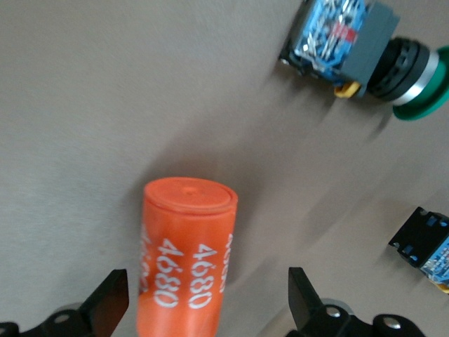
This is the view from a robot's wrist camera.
From the end effector fingertips to the orange cap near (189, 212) it is 2.7 in.
